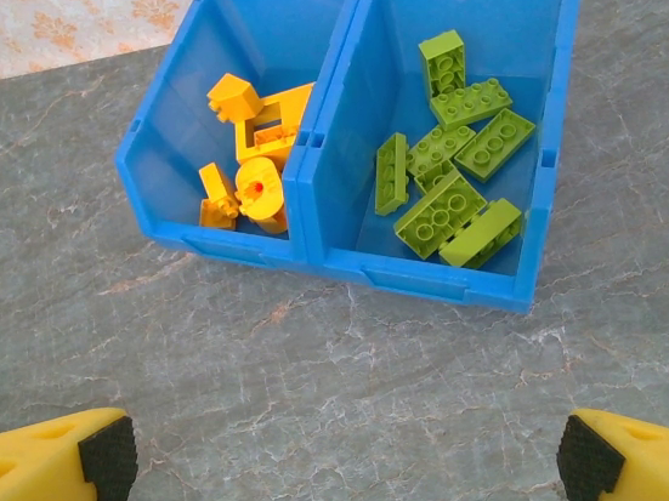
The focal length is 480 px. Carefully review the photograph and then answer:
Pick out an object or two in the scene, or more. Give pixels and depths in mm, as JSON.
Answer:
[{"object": "blue bin", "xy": [328, 227], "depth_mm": 337}]

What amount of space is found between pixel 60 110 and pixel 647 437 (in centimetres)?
66.3

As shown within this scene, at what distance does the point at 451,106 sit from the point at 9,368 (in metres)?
0.469

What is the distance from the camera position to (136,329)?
0.426 meters

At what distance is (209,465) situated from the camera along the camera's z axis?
0.361 metres

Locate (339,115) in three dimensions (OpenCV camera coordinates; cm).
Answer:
(0.3, -9.3, 32.6)

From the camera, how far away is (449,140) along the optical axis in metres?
0.395

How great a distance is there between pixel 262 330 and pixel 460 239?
17.5 centimetres

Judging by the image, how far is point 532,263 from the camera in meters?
0.274

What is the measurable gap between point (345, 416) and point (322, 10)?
33.8 centimetres

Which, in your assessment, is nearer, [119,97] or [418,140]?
[418,140]

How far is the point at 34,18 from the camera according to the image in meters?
0.568

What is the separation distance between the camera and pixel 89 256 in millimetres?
474

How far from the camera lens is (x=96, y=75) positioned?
1.924 ft

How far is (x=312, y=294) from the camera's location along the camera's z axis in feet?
1.290

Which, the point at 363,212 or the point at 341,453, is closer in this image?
the point at 341,453

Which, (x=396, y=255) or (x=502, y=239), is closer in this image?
(x=502, y=239)

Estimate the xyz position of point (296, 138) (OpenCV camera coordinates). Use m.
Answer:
(-0.025, -0.074, 0.317)
